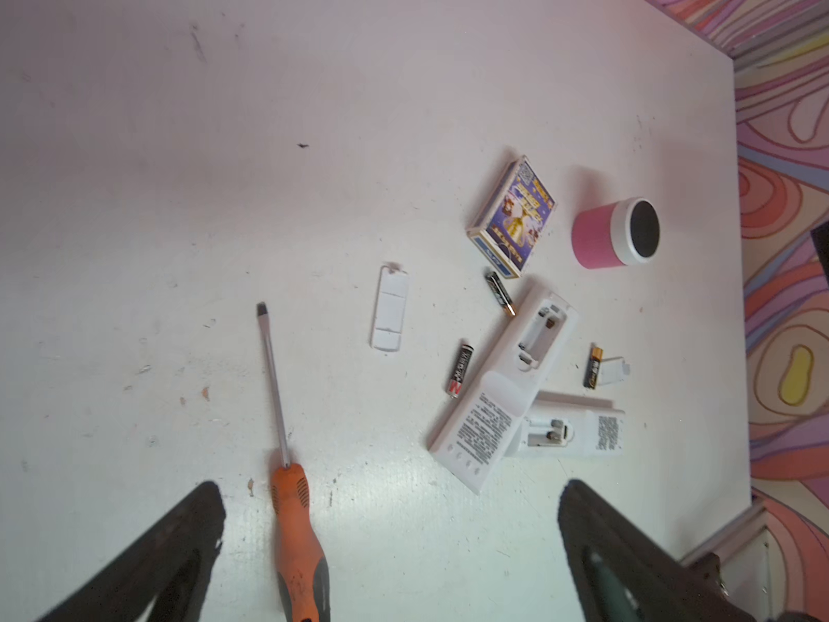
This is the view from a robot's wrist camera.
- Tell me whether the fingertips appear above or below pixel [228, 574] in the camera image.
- Above
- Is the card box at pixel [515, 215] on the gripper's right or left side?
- Right
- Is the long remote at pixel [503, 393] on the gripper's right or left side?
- Right
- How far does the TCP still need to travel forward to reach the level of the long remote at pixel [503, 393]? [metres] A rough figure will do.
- 0.17 metres
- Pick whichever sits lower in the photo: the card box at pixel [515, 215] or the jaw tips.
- The jaw tips
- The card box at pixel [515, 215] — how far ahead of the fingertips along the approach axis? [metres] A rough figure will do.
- 0.25 metres
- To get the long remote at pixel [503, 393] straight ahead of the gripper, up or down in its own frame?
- Down
